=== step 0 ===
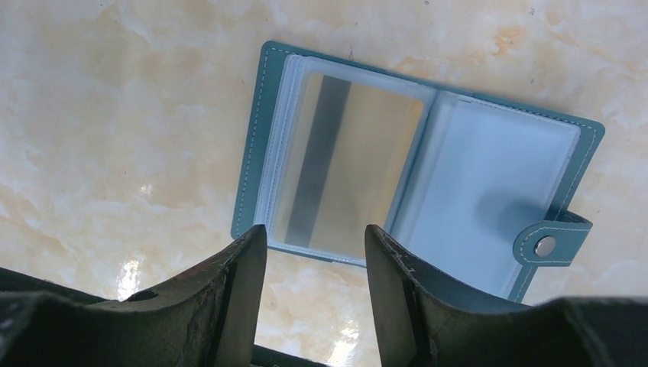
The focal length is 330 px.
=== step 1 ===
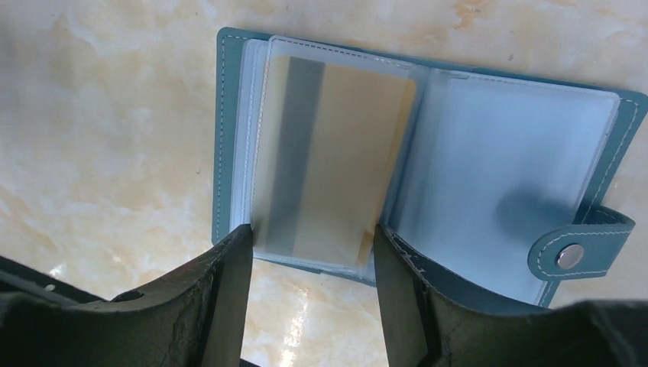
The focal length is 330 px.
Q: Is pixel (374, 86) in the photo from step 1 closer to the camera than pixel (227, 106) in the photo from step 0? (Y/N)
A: Y.
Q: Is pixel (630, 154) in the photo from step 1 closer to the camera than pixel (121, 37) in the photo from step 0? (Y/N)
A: Y.
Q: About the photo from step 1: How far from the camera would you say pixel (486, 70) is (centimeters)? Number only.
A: 12.4
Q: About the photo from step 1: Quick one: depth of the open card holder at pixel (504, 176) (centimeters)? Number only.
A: 12.5
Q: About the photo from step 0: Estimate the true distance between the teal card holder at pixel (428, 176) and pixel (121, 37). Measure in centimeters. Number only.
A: 16.2
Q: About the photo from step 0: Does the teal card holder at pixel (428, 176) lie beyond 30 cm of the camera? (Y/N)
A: N.
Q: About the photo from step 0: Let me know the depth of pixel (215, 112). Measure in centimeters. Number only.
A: 16.4
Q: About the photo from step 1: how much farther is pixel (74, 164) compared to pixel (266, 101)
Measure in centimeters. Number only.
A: 5.1
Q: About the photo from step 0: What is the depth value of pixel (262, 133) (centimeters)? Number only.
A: 16.6
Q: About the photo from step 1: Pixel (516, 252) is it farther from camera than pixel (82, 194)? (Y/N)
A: N.
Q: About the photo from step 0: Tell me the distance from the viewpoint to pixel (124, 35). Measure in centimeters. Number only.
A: 15.4
